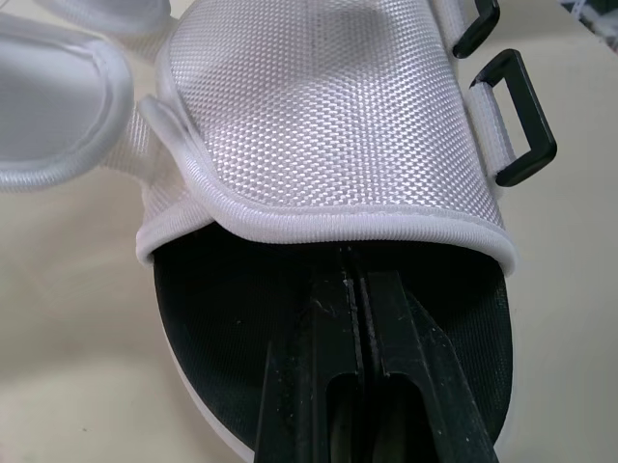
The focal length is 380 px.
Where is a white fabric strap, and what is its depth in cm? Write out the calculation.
Location: (488, 122)
Edges: (477, 84), (501, 168)
Span in the image = √((501 − 477)² + (168 − 84)²) = 87 px
Physical span ≈ 2.4 cm
Distance = focal length × physical span / span in the image = 380 × 2.4 / 87 = 10.5 cm
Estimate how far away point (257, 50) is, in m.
0.090
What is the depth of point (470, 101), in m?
0.104
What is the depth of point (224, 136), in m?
0.086
